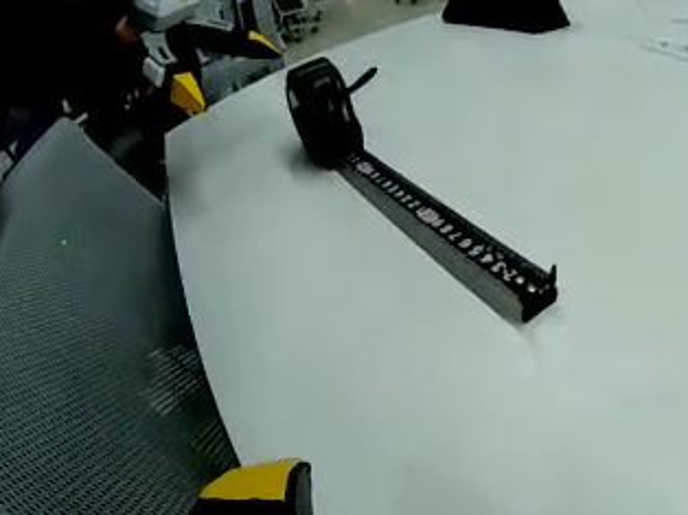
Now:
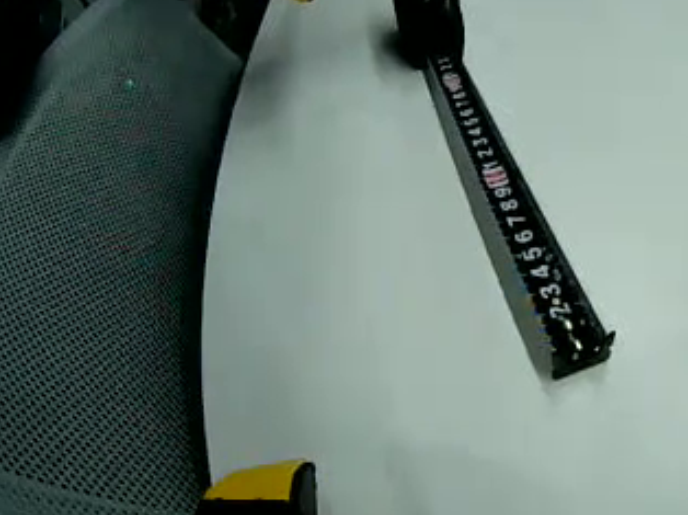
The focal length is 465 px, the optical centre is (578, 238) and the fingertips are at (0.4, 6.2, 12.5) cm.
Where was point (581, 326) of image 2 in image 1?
[530, 278]
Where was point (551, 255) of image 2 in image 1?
[490, 246]
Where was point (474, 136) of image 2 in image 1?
[400, 197]
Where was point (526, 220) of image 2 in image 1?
[462, 233]
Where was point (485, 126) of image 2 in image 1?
[405, 187]
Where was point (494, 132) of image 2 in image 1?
[414, 189]
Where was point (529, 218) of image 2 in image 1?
[463, 231]
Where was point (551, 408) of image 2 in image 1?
[529, 343]
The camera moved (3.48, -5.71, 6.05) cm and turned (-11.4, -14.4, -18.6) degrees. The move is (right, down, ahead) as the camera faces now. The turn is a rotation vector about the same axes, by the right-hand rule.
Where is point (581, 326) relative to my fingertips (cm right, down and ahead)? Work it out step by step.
Match in image 1: (530, 278)
Lens distortion: small
Corrected for the turn = (530, 278) rotated by (11.4, 14.4, 18.6) degrees = (651, 188)
Disparity in y = 188 − 326 = -138 px
Pixels from centre = 188 − 238 = -50 px
Depth = (focal length × move down − pixels from centre × move ahead) / disparity = (465 × (-5.71) − (-50) × 6.05) / (-138) = (-2655.15 − (-302.5)) / (-138) = -2352.65 / (-138) = 17.0 cm
Right of the camera = (x − centre x) × depth / focal length = (581 − 578) × 17.0 / 465 = 0.1 cm
Down from the camera = (y − centre y) × depth / focal length = (326 − 238) × 17.0 / 465 = 3.2 cm
Offset = (right, down, depth) − fingertips = (0.1, 3.2, 17.0) − (0.4, 6.2, 12.5) = (-0.3, -3.0, 4.5) cm
Between the fingers? no
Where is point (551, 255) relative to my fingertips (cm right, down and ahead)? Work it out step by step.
Match in image 1: (490, 246)
Lens distortion: small
Corrected for the turn = (490, 246) rotated by (11.4, 14.4, 18.6) degrees = (623, 144)
Disparity in y = 144 − 255 = -111 px
Pixels from centre = 144 − 238 = -94 px
Depth = (focal length × move down − pixels from centre × move ahead) / disparity = (465 × (-5.71) − (-94) × 6.05) / (-111) = (-2655.15 − (-568.7)) / (-111) = -2086.45 / (-111) = 18.8 cm
Right of the camera = (x − centre x) × depth / focal length = (551 − 578) × 18.8 / 465 = -1.1 cm
Down from the camera = (y − centre y) × depth / focal length = (255 − 238) × 18.8 / 465 = 0.7 cm
Offset = (right, down, depth) − fingertips = (-1.1, 0.7, 18.8) − (0.4, 6.2, 12.5) = (-1.5, -5.5, 6.3) cm
Between the fingers? no
